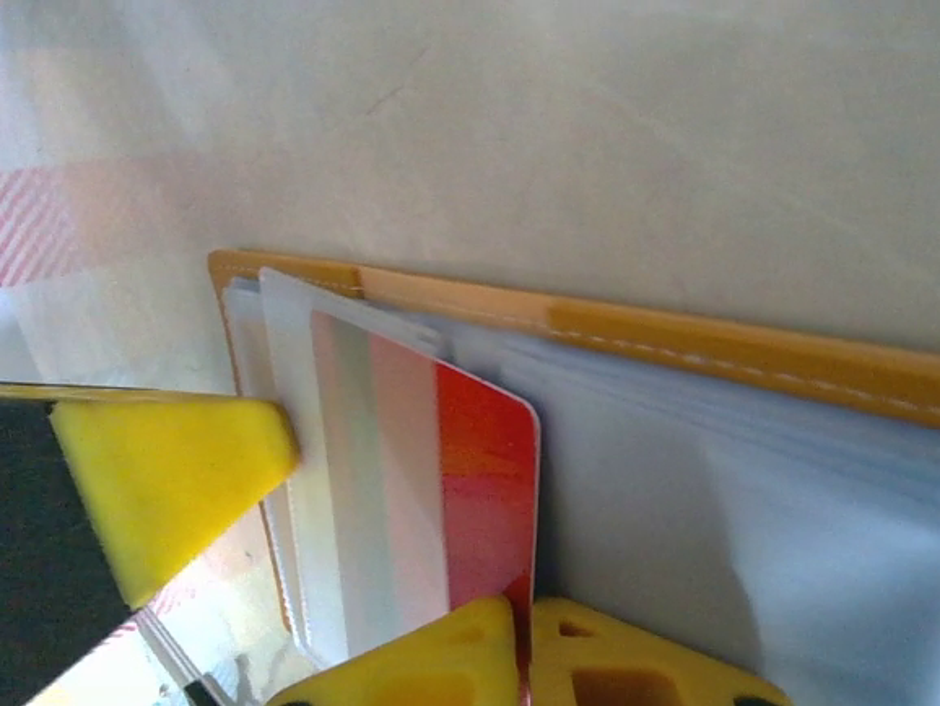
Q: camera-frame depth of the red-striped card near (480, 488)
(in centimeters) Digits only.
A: 9.4
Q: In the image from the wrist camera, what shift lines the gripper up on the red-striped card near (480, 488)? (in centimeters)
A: 0.6 left and 1.8 up
